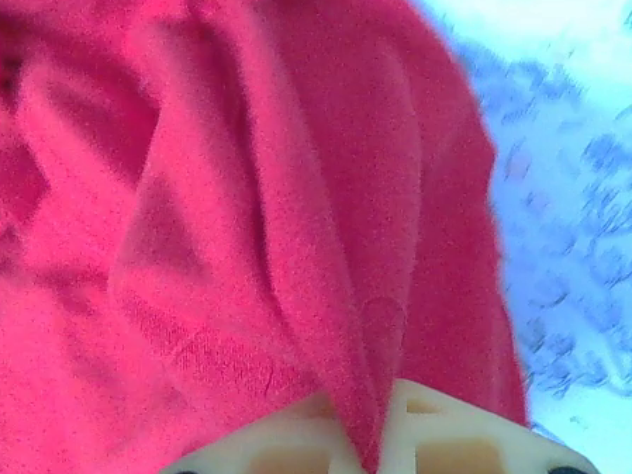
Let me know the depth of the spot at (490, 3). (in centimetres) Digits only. 25.7
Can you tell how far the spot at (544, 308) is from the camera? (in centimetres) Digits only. 22.8
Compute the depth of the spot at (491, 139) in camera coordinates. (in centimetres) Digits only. 24.5
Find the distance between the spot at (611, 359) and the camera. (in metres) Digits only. 0.220
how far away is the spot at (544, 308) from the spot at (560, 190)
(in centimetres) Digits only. 5.3
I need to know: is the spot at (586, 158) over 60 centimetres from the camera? No.
